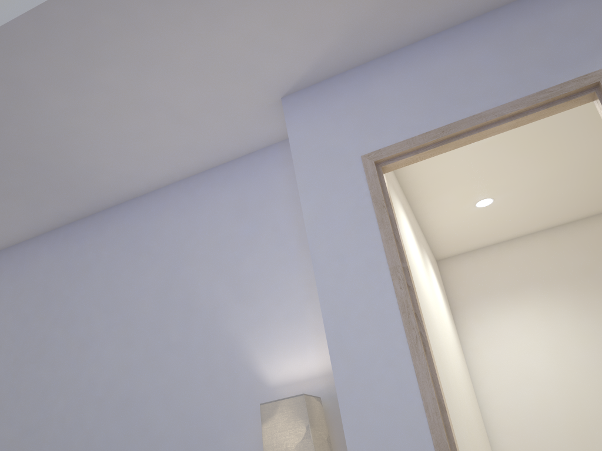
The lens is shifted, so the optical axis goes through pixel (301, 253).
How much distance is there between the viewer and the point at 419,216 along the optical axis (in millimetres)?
3813

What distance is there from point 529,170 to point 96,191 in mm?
2710

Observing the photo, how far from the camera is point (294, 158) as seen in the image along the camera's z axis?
2.26 metres

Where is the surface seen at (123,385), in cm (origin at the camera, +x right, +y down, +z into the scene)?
(-88, 66, 259)

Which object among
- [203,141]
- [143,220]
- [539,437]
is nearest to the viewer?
[203,141]

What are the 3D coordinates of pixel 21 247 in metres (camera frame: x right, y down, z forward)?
(-1.71, -0.04, 3.19)

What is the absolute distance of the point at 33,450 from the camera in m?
2.67

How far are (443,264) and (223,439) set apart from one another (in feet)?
9.85

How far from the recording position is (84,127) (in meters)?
2.37

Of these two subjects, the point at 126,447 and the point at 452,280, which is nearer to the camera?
the point at 126,447

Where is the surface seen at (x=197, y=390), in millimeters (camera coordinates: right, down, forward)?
(-480, 637, 2421)

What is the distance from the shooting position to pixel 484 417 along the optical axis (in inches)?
165

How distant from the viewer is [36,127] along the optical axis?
7.59ft

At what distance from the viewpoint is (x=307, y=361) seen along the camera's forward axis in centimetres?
227

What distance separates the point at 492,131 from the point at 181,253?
5.26 ft

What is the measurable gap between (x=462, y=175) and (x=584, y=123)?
734mm

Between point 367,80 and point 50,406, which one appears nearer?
point 367,80

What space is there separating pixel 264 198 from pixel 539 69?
133cm

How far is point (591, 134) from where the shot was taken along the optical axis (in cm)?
316

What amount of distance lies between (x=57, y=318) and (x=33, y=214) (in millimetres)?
607

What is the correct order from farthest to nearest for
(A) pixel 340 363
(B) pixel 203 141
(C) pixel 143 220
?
(C) pixel 143 220
(B) pixel 203 141
(A) pixel 340 363

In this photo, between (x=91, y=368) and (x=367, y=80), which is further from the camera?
(x=91, y=368)

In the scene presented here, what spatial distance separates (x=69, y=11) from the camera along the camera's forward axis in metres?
1.81
